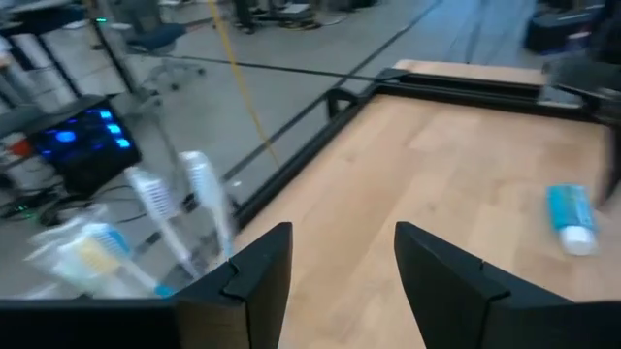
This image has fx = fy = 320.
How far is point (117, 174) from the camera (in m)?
2.11
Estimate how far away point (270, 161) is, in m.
1.94
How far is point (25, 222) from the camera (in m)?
1.88
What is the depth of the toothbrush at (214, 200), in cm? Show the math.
Actual size ~ 1.7 cm
Edges: (203, 206), (226, 196)
Size in the image = sqrt((226 - 203)**2 + (206 - 196)**2) = 25 px
Depth = focal length * actual size / size in the image = 320 * 1.7 / 25 = 21.8 cm
